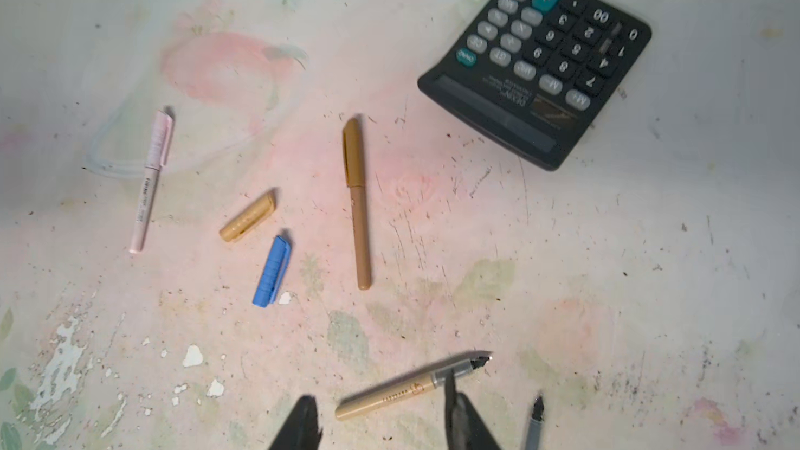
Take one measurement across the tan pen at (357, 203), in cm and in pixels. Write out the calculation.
Physical span ~ 13.7 cm
Endpoints: (350, 119), (365, 289)
Span in pixels = sqrt((365 - 350)**2 + (289 - 119)**2) = 171 px
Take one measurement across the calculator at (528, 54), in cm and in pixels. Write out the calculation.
Physical span ~ 11.7 cm
Endpoints: (475, 18), (602, 106)
Span in pixels = sqrt((602 - 475)**2 + (106 - 18)**2) = 155 px
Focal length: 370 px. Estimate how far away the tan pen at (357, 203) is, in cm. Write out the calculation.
Depth = focal length * physical span / span in pixels = 370 * 13.7 / 171 = 29.6 cm
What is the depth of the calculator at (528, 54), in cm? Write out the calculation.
Depth = focal length * physical span / span in pixels = 370 * 11.7 / 155 = 27.9 cm
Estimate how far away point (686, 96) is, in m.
0.271
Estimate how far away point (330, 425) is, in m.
0.289
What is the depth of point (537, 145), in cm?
25.4
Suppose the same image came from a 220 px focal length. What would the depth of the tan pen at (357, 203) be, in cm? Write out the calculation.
Depth = focal length * physical span / span in pixels = 220 * 13.7 / 171 = 17.6 cm
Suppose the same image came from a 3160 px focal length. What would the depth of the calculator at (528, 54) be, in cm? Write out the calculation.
Depth = focal length * physical span / span in pixels = 3160 * 11.7 / 155 = 238.5 cm
